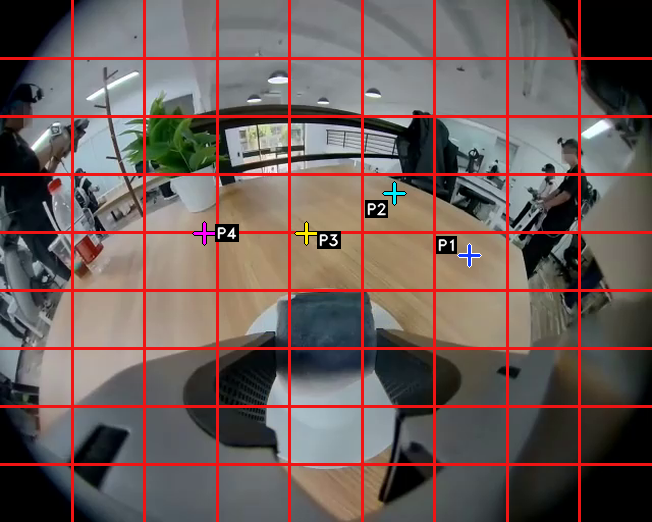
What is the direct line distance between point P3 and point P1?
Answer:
About 12.8 inches
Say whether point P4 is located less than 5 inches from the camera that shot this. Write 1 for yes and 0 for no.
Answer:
0
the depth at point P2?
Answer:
About 17.5 inches
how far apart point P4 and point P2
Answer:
About 20.4 inches
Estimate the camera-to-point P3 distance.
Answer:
About 10.1 inches
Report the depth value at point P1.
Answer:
About 9.7 inches
